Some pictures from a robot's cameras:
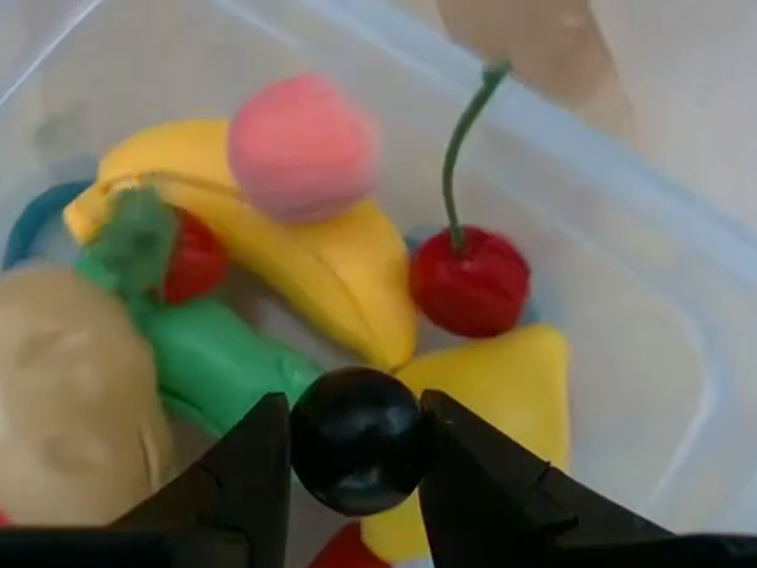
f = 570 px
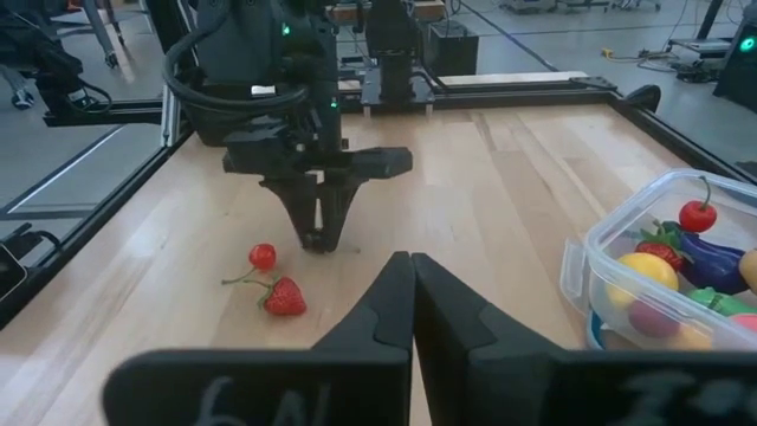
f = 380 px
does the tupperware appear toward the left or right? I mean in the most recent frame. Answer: Right
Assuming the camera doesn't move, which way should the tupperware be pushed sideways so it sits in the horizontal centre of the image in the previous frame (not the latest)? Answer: Right
